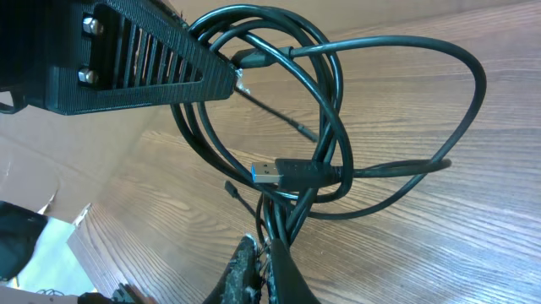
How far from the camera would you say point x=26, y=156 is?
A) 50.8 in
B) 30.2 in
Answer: B)
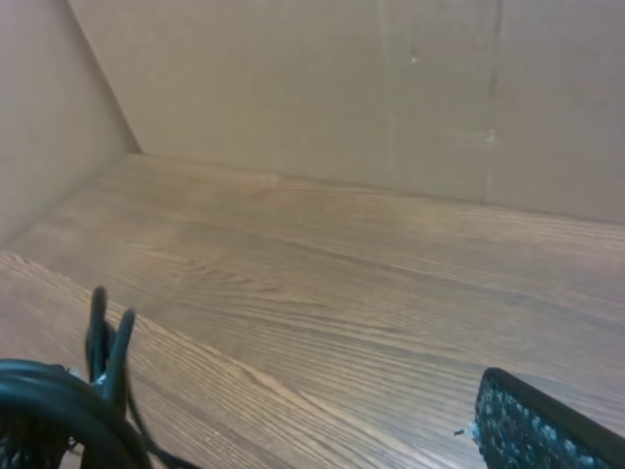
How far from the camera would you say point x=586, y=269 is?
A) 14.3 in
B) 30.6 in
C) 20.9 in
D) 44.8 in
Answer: C)
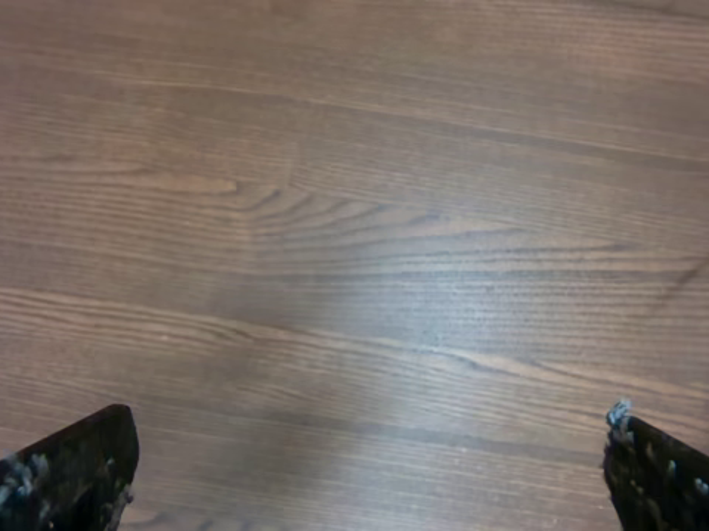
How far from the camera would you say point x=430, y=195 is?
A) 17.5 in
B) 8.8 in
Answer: A)
